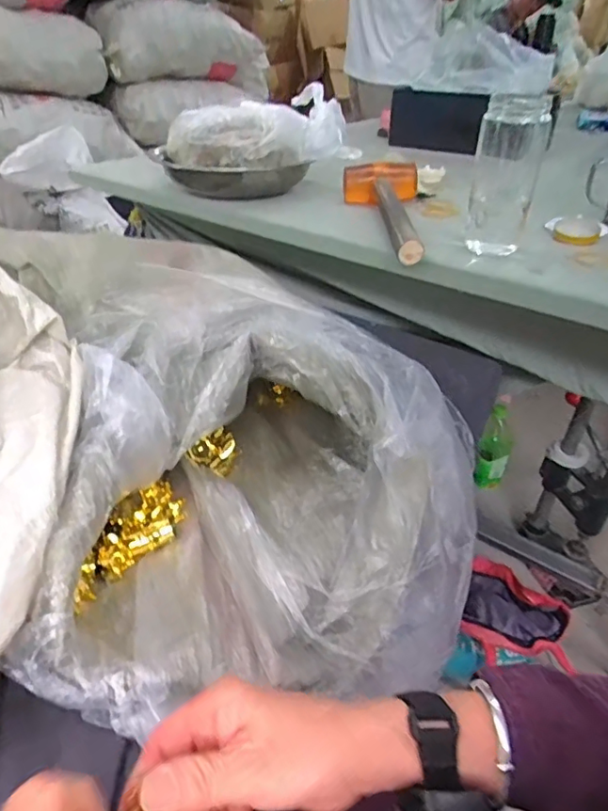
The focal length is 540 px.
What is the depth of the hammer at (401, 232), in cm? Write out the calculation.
Opposite edges: (403, 162), (404, 266)
Actual span across the line of sight ≈ 13.4 cm
Span in pixels = sqrt((404 - 403)^2 + (266 - 162)^2) = 104 px
Depth = focal length * actual span / span in pixels = 540 * 13.4 / 104 = 69.6 cm
